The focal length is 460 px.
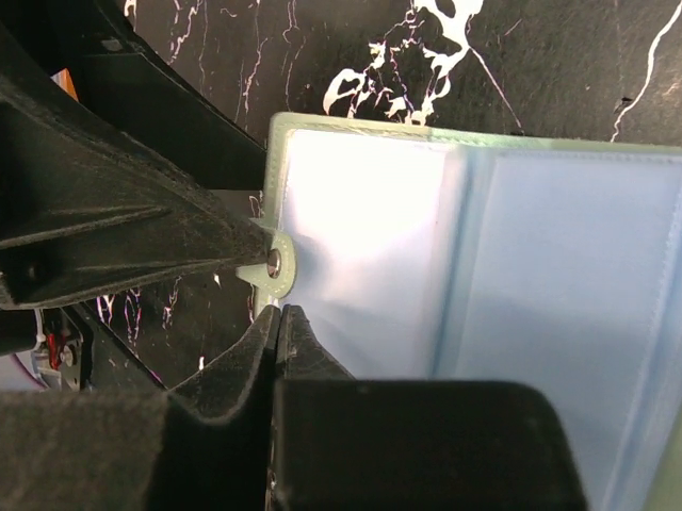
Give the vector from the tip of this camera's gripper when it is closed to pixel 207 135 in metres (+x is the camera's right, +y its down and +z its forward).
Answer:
(-0.035, -0.068, 0.036)

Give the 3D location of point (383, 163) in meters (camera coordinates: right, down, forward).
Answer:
(0.014, -0.030, 0.154)

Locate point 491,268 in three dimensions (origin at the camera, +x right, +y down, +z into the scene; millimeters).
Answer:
(44, 4, 140)

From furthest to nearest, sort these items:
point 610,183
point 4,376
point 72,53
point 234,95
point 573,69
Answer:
point 4,376 > point 234,95 > point 72,53 > point 573,69 > point 610,183

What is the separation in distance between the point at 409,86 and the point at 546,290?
0.281 feet

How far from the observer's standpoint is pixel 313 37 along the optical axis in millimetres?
193

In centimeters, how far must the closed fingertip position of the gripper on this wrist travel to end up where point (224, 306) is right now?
11.4

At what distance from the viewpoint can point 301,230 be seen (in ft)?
0.557

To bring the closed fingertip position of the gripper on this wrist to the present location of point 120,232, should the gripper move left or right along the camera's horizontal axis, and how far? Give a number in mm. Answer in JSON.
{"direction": "left", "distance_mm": 49}

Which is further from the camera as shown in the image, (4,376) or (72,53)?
(4,376)

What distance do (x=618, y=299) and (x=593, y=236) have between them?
16 millimetres

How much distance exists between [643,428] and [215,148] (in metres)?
0.168

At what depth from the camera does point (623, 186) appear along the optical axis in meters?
0.112

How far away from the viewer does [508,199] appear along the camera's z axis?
0.440 feet

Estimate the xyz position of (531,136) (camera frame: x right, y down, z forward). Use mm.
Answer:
(57, -36, 145)

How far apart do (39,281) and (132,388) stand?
0.765 ft

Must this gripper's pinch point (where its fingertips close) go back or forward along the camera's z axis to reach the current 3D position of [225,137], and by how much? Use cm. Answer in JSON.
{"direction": "forward", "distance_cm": 3.8}

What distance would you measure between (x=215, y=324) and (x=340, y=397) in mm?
238

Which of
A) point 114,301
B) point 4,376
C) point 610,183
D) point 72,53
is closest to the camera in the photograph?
point 610,183

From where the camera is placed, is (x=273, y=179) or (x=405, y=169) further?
(x=273, y=179)

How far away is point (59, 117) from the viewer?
4.33 inches

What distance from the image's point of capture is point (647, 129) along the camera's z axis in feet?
0.416

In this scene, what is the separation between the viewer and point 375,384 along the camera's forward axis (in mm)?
34

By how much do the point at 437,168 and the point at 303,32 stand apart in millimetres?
96

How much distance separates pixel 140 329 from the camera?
31.7 cm

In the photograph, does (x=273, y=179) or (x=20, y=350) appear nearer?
(x=273, y=179)

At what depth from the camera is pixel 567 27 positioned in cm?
13.6
